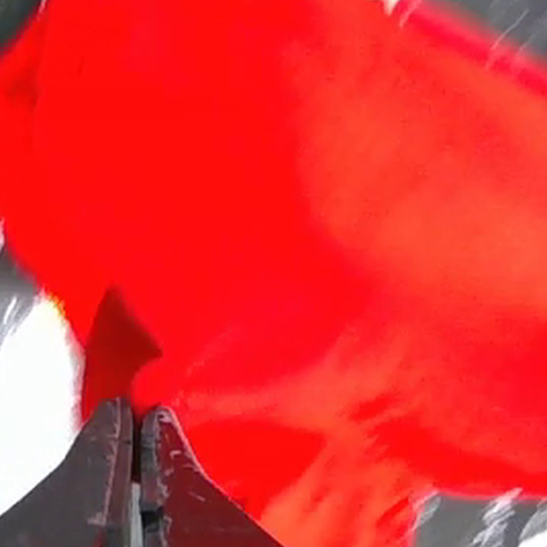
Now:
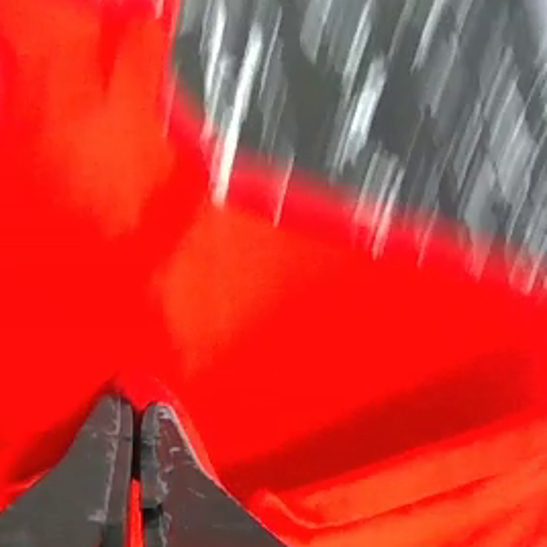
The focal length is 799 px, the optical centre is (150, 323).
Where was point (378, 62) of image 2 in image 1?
out of view
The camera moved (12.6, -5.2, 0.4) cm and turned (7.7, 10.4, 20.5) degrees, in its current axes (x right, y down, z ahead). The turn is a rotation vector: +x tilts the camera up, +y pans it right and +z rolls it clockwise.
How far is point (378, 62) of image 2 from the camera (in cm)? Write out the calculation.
In image 1: out of view, so can't triangulate
Depth by eye ≈ 59.6 cm
